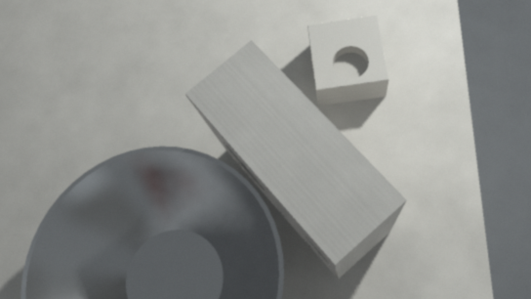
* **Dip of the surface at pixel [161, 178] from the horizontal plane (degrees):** 47
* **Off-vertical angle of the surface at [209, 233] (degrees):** 48
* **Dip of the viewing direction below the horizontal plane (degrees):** 71
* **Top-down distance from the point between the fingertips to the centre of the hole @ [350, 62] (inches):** 9.1
